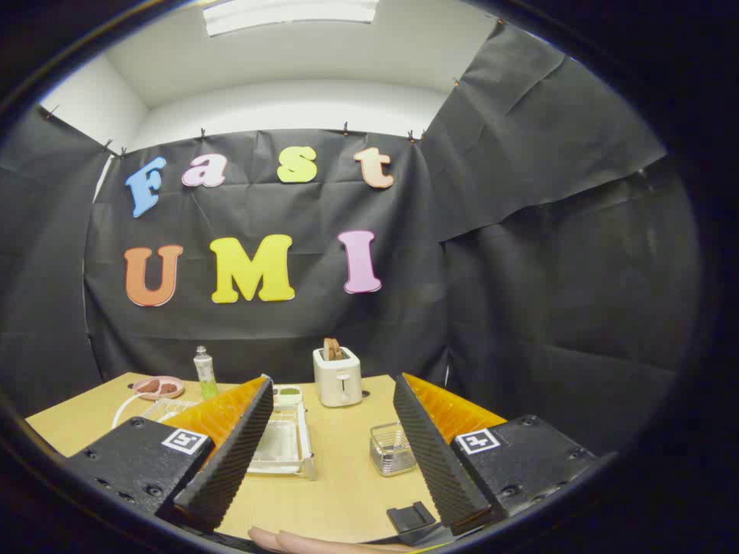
Prompt: Quick sanity check: the surface at (389, 184) more than 300 centimetres out from the camera? Yes or no?
Response: No

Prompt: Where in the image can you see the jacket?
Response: The camera can't see the jacket from here.

Prompt: At which pixel can you see a white toaster, and how far away, in centimetres?
Response: (338, 376), 63.3 centimetres

Prompt: Can you see the pale plate? Yes or no?
Response: Yes

Prompt: What distance is the surface at (155, 268) from the camera at? Tell me briefly.
Response: Roughly 74.6 centimetres from the viewpoint.

